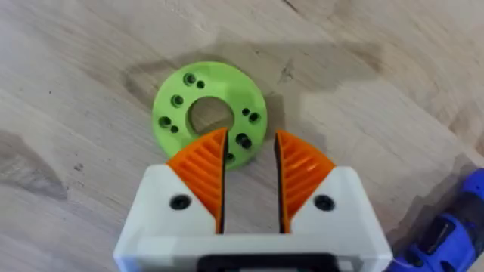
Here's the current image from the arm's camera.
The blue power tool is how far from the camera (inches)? 9.3 inches
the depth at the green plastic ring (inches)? 8.6 inches
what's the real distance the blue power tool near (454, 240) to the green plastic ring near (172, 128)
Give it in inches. 10.0 inches
